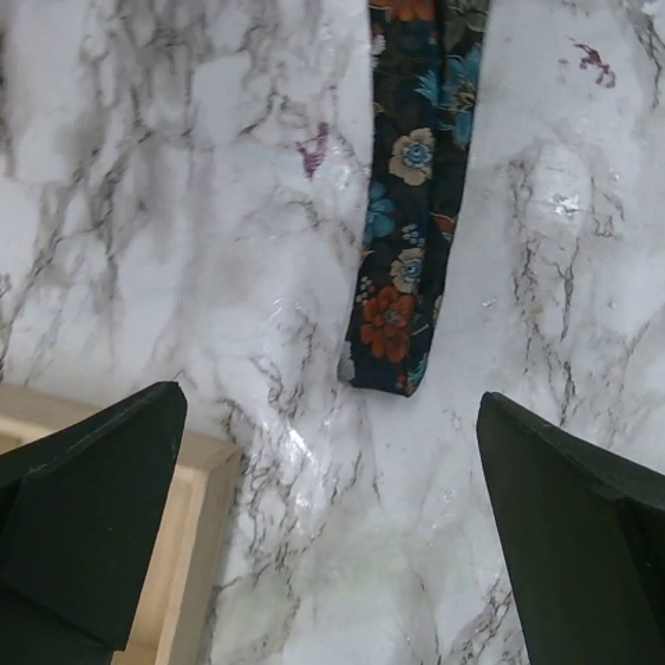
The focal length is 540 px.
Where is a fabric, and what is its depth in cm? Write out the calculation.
Position in the image: (427, 42)
Endpoints: (368, 191), (461, 199)
Span in the image = √((461 - 368)² + (199 - 191)²) = 93 px
Physical span ≈ 4.2 cm
Distance = focal length × physical span / span in the image = 540 × 4.2 / 93 = 24.4 cm
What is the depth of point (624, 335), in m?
0.249
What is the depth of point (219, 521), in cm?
25.2
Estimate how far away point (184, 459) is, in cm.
22.6
